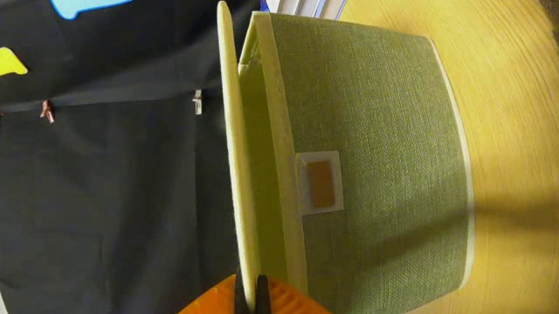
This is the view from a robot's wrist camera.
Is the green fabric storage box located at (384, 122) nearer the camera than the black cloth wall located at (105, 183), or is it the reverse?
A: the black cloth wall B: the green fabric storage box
B: the green fabric storage box
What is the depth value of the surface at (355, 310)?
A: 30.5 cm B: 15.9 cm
B: 15.9 cm
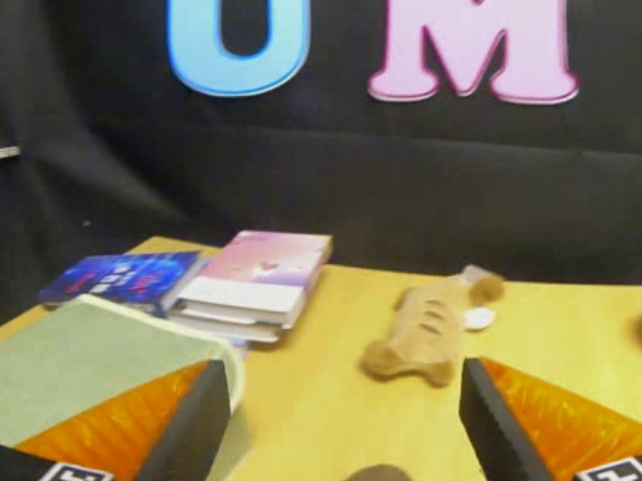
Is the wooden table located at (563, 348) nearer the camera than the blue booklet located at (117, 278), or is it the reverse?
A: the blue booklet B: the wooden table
B: the wooden table
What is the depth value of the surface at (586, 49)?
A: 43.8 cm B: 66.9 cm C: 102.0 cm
B: 66.9 cm
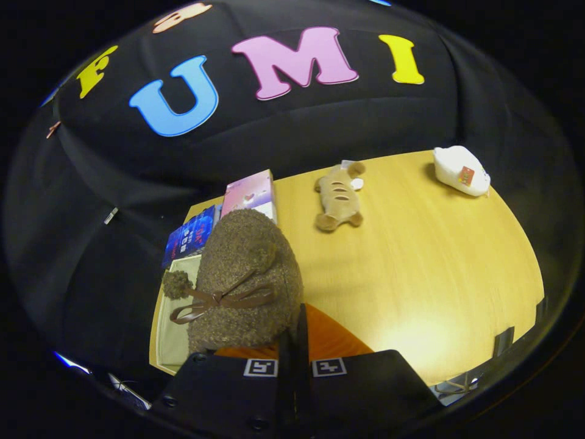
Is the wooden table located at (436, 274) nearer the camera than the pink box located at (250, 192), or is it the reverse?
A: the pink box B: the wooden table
B: the wooden table
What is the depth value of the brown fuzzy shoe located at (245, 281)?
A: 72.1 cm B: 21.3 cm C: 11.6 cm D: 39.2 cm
C: 11.6 cm
